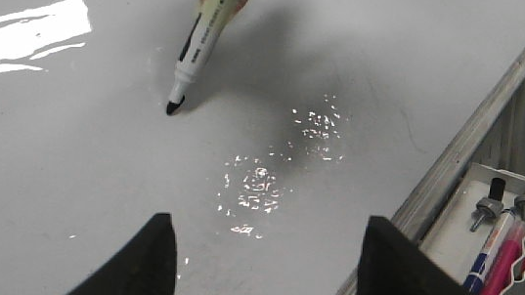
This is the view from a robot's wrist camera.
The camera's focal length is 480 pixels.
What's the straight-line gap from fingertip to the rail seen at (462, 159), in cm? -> Approx. 30.9 centimetres
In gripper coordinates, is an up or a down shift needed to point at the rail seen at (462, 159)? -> Down
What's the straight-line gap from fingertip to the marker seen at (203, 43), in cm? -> Approx. 17.1 centimetres
